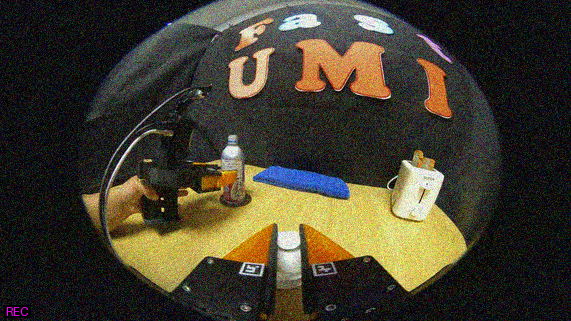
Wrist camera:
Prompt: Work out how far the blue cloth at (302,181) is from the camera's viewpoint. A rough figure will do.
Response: approximately 558 mm

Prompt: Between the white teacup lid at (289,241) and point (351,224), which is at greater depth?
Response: point (351,224)

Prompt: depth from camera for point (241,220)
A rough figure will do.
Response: approximately 320 mm

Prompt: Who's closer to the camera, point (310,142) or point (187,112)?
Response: point (310,142)

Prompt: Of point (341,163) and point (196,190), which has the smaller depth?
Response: point (196,190)

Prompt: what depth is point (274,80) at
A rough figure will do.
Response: approximately 577 mm

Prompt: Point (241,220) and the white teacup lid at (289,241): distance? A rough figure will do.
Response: approximately 250 mm

